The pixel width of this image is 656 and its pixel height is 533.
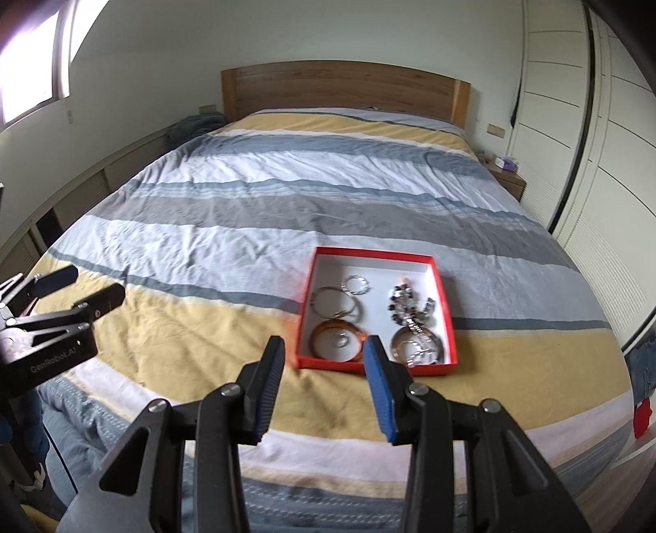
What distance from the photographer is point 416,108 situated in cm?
143.3

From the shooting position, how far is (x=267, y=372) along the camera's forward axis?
87 mm

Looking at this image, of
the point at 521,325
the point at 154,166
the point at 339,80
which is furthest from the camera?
the point at 339,80

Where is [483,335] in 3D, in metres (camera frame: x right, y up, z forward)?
(0.250, -0.095, 0.333)

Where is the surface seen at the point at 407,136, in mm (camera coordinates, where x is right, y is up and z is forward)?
(473, 796, 1225)

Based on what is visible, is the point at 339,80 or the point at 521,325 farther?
the point at 339,80

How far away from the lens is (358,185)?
700 mm

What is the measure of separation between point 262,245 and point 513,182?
1.85 metres

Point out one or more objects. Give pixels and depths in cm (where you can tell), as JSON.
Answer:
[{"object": "watch", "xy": [412, 312], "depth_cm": 36.0}, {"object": "red box", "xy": [304, 312], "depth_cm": 34.9}, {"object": "nightstand", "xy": [509, 181], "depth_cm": 137.0}, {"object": "small silver ring hoop", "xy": [356, 284]}, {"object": "amber bangle", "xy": [336, 339]}]

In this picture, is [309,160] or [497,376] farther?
[309,160]

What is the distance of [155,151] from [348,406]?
212.2cm

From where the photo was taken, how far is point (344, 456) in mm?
219

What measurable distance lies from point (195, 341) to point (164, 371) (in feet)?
0.21

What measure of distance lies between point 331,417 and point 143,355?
0.28m

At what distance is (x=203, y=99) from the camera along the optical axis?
1541 millimetres

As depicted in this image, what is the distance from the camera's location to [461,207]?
63.0cm

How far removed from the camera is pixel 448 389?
0.900ft

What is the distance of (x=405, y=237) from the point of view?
505 millimetres
